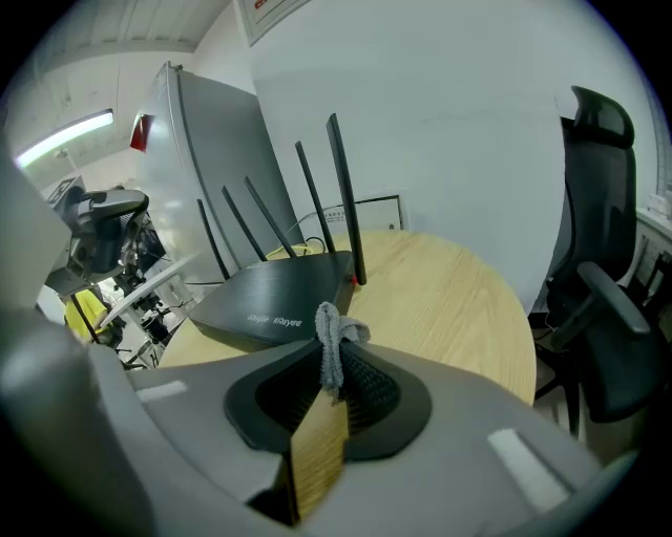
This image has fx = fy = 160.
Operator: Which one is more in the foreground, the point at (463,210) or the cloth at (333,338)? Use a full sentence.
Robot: Comparing how far the point at (463,210) and the cloth at (333,338) are from the camera, the nearer is the cloth at (333,338).
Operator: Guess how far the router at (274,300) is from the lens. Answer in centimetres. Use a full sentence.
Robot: The depth of the router at (274,300) is 16.3 cm.
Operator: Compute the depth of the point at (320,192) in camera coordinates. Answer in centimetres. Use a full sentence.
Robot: Measured from the camera, the point at (320,192) is 49.1 cm away.
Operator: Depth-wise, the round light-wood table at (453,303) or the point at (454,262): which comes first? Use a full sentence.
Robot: Between the round light-wood table at (453,303) and the point at (454,262), the lens is nearest to the round light-wood table at (453,303).
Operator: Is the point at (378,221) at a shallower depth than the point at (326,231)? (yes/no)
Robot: no
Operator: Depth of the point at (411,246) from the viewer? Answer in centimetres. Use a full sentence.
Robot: The camera depth at the point at (411,246) is 28.0 cm.
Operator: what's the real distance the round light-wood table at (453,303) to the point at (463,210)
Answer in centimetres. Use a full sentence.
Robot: Between the round light-wood table at (453,303) and the point at (463,210), the distance is 32.3 cm.
